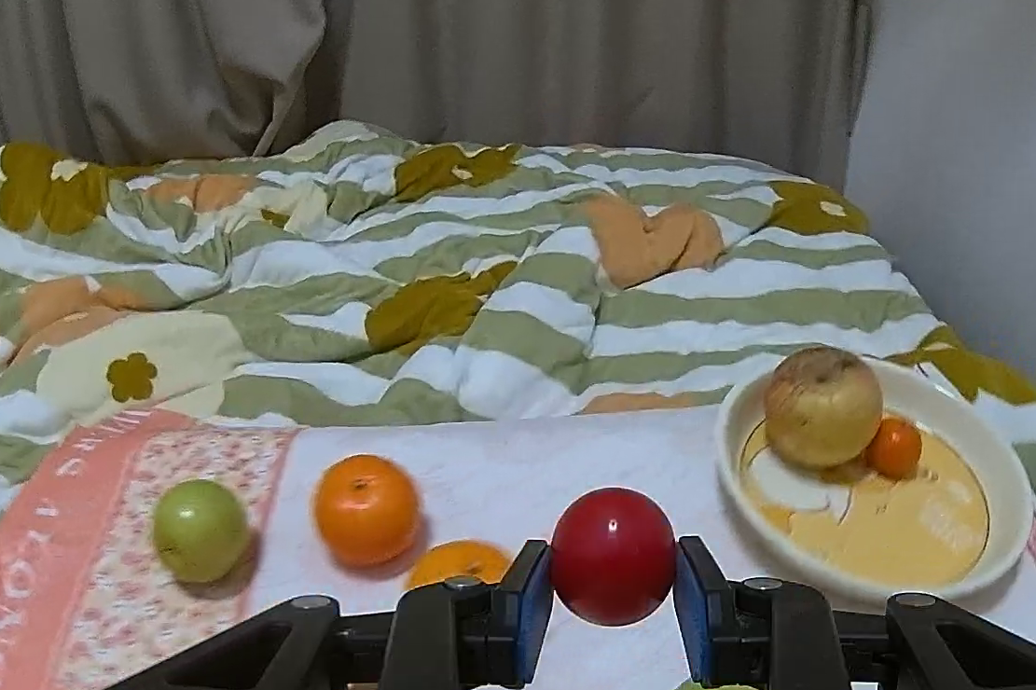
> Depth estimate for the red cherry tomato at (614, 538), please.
0.14 m
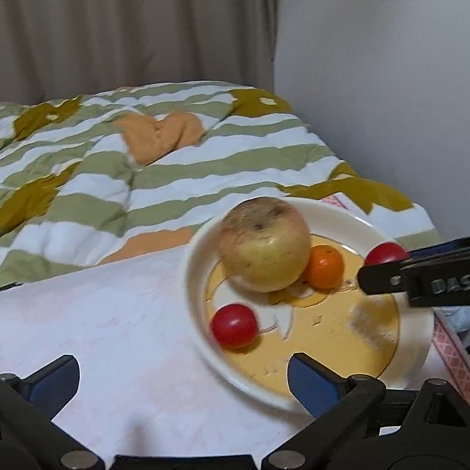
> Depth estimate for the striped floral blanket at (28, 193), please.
0.65 m
